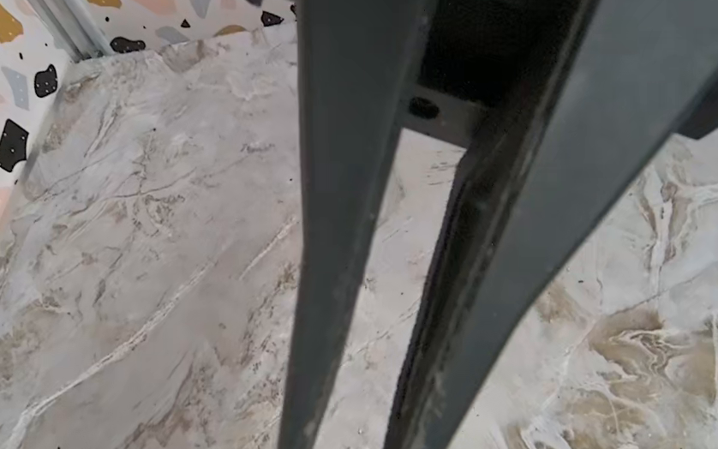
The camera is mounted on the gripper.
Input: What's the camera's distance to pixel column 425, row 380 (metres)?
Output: about 0.082 metres
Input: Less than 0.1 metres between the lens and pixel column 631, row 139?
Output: yes
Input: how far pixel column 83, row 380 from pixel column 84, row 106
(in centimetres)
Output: about 32.8 centimetres
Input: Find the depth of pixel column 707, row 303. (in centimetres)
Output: about 36.1 centimetres
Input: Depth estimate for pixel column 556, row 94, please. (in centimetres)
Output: about 7.8 centimetres
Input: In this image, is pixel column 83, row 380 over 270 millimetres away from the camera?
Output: yes
